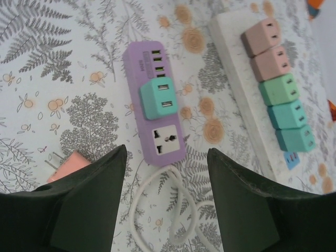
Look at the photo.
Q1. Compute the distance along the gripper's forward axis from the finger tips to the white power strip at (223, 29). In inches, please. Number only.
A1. 9.2

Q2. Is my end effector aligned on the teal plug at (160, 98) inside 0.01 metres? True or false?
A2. False

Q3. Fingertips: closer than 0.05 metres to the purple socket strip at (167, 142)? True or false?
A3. False

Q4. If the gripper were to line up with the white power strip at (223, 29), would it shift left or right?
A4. right

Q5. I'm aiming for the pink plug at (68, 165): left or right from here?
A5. left

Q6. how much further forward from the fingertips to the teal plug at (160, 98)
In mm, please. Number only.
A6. 78

